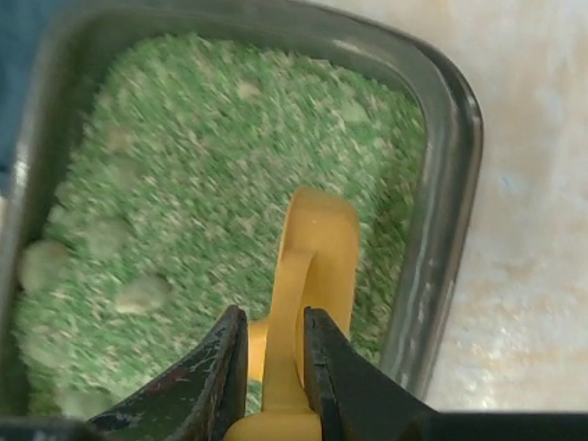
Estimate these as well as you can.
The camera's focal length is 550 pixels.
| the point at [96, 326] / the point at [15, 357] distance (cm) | 6 |
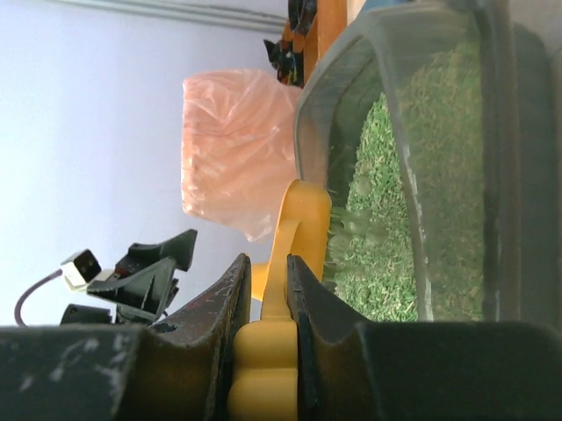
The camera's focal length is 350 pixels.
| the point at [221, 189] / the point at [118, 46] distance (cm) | 58 |
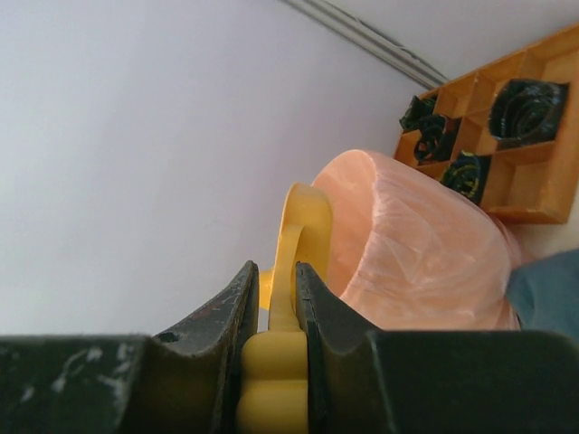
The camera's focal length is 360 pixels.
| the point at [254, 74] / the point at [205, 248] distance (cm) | 35 |
